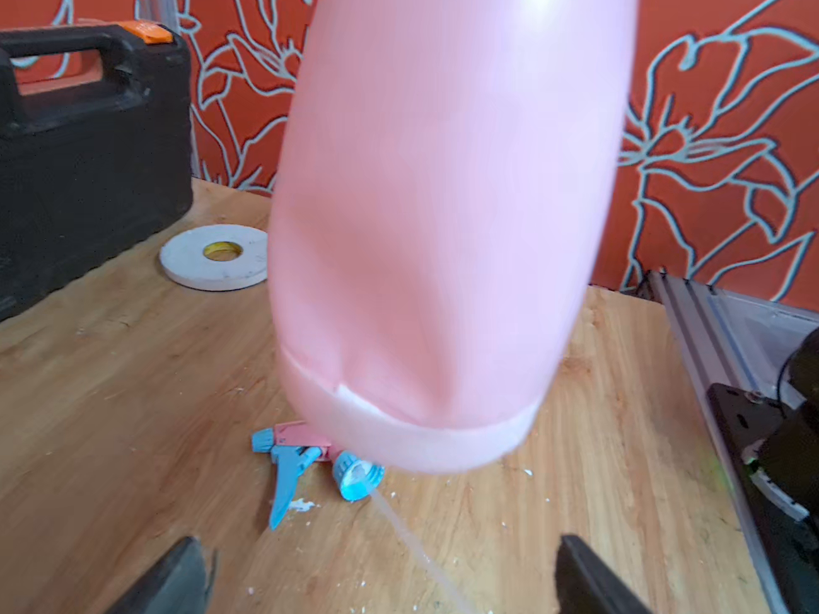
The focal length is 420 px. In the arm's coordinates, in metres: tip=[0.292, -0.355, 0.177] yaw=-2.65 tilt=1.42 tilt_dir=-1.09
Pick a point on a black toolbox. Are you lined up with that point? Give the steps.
Black toolbox: pixel (6, 167)
Going straight down, the gripper lands: below the picture
Offset right in the picture ≈ -0.278 m
Offset up in the picture ≈ 0.267 m
Picture right, in the arm's axes = (cos(yaw), sin(yaw)) = (cos(-2.65), sin(-2.65)) = (-0.882, -0.472)
Picture up, in the arm's axes = (-sin(yaw), cos(yaw)) = (0.472, -0.882)
Move = offset right · picture right + offset up · picture up = -0.278 · (-0.882, -0.472) + 0.267 · (0.472, -0.882) = (0.371, -0.104) m
Goal = tip + move = (0.292, -0.355) + (0.371, -0.104) = (0.663, -0.459) m
Length of the move = √(0.371² + (-0.104)²) = 0.385 m
Lined up (within 0.02 m)? 0.385 ≥ 0.02, so no
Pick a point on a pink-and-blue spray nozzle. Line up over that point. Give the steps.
Pink-and-blue spray nozzle: pixel (295, 459)
Going straight down, the gripper lands: below the picture
Offset right in the picture ≈ -0.046 m
Offset up in the picture ≈ 0.129 m
Picture right, in the arm's axes = (cos(yaw), sin(yaw)) = (cos(-2.65), sin(-2.65)) = (-0.882, -0.472)
Picture up, in the arm's axes = (-sin(yaw), cos(yaw)) = (0.472, -0.882)
Move = offset right · picture right + offset up · picture up = -0.046 · (-0.882, -0.472) + 0.129 · (0.472, -0.882) = (0.101, -0.092) m
Goal = tip + move = (0.292, -0.355) + (0.101, -0.092) = (0.393, -0.447) m
Length of the move = √(0.101² + (-0.092)²) = 0.137 m
Lined up to begin with (within 0.02 m)? 0.137 ≥ 0.02, so no
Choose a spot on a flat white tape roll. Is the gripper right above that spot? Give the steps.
Flat white tape roll: pixel (216, 255)
Going straight down, the gripper lands: below the picture
Offset right in the picture ≈ -0.173 m
Offset up in the picture ≈ 0.370 m
Picture right, in the arm's axes = (cos(yaw), sin(yaw)) = (cos(-2.65), sin(-2.65)) = (-0.882, -0.472)
Picture up, in the arm's axes = (-sin(yaw), cos(yaw)) = (0.472, -0.882)
Move = offset right · picture right + offset up · picture up = -0.173 · (-0.882, -0.472) + 0.370 · (0.472, -0.882) = (0.327, -0.245) m
Goal = tip + move = (0.292, -0.355) + (0.327, -0.245) = (0.619, -0.600) m
Length of the move = √(0.327² + (-0.245)²) = 0.409 m
Lined up (within 0.02 m)? 0.409 ≥ 0.02, so no
